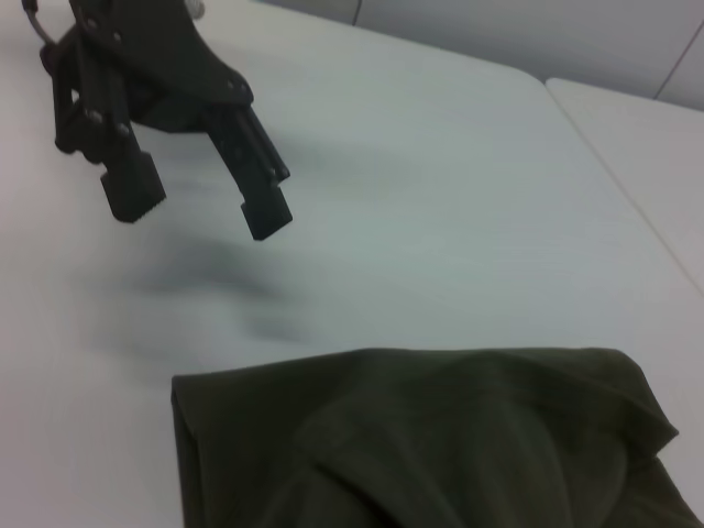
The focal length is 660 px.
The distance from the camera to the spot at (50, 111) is 43.4 centimeters.
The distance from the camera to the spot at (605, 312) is 45.9 centimeters.
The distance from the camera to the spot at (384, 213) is 46.9 centimeters.
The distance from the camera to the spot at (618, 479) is 31.5 centimeters.
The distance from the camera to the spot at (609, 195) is 60.3 centimeters.
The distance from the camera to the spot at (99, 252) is 35.7 centimeters.
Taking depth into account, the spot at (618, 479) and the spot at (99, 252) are 28.4 centimeters apart.
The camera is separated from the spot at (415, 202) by 49.3 centimeters.
